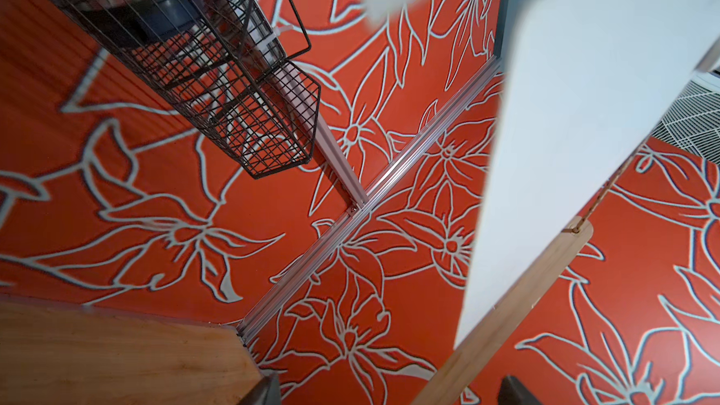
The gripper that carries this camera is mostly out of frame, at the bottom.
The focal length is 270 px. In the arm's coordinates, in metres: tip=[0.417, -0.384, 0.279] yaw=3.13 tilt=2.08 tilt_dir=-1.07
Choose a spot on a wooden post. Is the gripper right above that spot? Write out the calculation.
Wooden post: pixel (481, 344)
Going straight down, the gripper lands: below the picture
Offset right in the picture ≈ 0.070 m
Offset up in the picture ≈ 0.174 m
Picture right, in the arm's axes = (cos(yaw), sin(yaw)) = (cos(3.13), sin(3.13)) = (-1.000, 0.012)
Picture up, in the arm's axes = (-sin(yaw), cos(yaw)) = (-0.012, -1.000)
Move = offset right × picture right + offset up × picture up = 0.070 × (-1.000, 0.012) + 0.174 × (-0.012, -1.000) = (-0.072, -0.173) m
Goal = tip + move = (0.417, -0.384) + (-0.072, -0.173) = (0.345, -0.557) m
Length of the move = √((-0.072)² + (-0.173)²) = 0.187 m
Lined up (within 0.02 m)? 0.187 ≥ 0.02, so no
